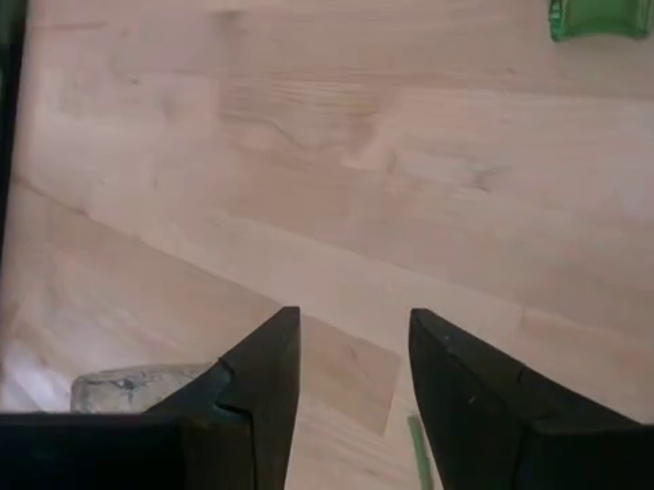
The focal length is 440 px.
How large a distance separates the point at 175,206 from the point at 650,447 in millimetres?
347

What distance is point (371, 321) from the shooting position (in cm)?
24.7

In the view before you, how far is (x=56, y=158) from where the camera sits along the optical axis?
18.43 inches

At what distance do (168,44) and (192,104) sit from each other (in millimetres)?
63

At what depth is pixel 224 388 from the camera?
64 mm

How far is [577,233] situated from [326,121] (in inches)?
5.83

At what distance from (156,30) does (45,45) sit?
21.8 cm

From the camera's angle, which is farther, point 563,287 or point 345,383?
point 345,383

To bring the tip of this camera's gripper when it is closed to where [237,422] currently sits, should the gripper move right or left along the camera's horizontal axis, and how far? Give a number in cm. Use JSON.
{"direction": "left", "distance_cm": 1.9}

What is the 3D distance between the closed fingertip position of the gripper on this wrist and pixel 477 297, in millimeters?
123

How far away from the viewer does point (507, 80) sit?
0.676 feet

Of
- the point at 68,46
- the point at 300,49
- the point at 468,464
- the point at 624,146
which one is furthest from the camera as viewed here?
the point at 68,46

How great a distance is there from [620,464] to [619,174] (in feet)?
0.566

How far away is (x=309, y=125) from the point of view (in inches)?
10.70

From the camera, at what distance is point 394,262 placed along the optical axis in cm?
23.9

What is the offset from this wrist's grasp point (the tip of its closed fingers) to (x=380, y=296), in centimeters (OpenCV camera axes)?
(2.2, 0.9, 13.5)

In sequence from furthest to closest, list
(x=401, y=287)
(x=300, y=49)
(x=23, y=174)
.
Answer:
(x=23, y=174) > (x=300, y=49) > (x=401, y=287)

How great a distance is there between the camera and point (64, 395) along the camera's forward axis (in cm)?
45.7

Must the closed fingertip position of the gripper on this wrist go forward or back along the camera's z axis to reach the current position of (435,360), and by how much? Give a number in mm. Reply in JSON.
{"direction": "back", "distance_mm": 23}

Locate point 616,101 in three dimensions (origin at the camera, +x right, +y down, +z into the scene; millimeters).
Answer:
(119, -59, 182)

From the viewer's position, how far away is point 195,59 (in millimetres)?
333

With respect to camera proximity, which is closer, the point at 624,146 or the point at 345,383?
the point at 624,146

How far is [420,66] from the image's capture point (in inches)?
9.07

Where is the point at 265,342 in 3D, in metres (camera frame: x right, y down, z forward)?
(-0.012, 0.018, 0.082)

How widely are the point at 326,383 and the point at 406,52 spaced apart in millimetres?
193

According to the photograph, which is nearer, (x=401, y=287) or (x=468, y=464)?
(x=468, y=464)

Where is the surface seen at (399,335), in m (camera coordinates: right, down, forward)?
(0.039, 0.049, 0.237)
